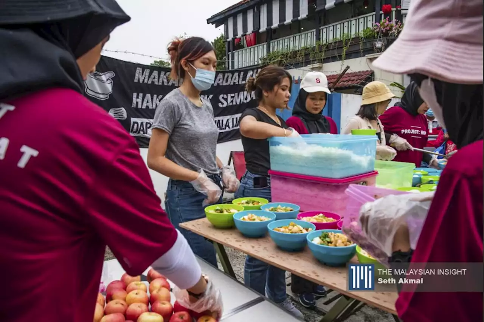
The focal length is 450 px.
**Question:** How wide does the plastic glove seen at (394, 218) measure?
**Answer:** 0.15 metres.

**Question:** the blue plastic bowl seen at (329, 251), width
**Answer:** 0.17 metres.

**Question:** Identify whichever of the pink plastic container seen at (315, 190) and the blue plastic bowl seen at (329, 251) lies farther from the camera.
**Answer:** The pink plastic container.

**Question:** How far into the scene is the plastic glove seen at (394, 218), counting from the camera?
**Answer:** 1.16 metres.

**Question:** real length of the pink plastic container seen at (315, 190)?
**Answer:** 0.47 metres.

